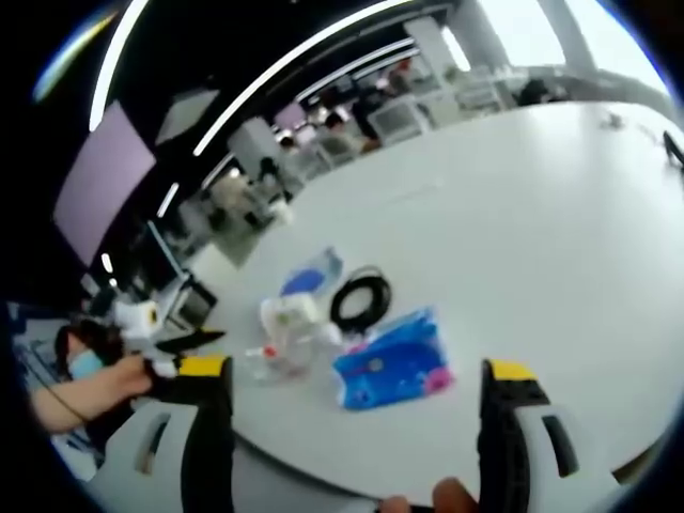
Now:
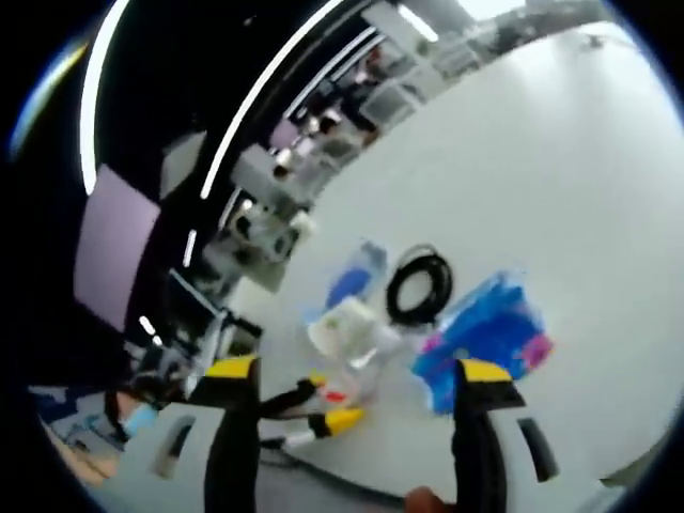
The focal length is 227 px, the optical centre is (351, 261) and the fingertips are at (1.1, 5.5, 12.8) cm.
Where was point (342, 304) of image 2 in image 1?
[294, 297]
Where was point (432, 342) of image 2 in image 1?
[357, 349]
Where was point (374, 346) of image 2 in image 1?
[310, 340]
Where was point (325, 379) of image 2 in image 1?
[263, 358]
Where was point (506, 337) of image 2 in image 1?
[416, 361]
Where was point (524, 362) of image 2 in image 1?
[424, 387]
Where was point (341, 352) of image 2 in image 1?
[284, 340]
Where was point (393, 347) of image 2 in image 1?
[326, 344]
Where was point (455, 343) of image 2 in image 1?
[374, 354]
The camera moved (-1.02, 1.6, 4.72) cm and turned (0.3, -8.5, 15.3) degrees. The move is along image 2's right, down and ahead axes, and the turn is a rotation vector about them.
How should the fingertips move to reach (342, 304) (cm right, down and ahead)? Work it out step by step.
In image 1: (294, 297)
Lens distortion: small
Without the rotation = (294, 297) rotated by (-0.3, 8.5, -15.3) degrees = (340, 306)
Shift in x = 340 − 342 = -2 px, too small to triangulate
Depth ≈ 32.5 cm
Right of the camera = (x − centre x) × depth / focal length = (342 − 351) × 32.5 / 227 = -1.3 cm
Down from the camera = (y − centre y) × depth / focal length = (304 − 261) × 32.5 / 227 = 6.2 cm
Offset = (right, down, depth) − fingertips = (-1.3, 6.2, 32.5) − (1.1, 5.5, 12.8) = (-2.4, 0.7, 19.7) cm
Would the fingertips close on that exact spot? no
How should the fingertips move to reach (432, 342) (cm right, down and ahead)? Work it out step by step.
In image 1: (357, 349)
Lens distortion: too large to triangulate
Depth ≈ 23.2 cm
Right of the camera ≈ 9.0 cm
Down from the camera ≈ 9.1 cm
Offset = (right, down, depth) − fingertips = (9.0, 9.1, 23.2) − (1.1, 5.5, 12.8) = (7.9, 3.6, 10.4) cm
Would the fingertips close on that exact spot? no
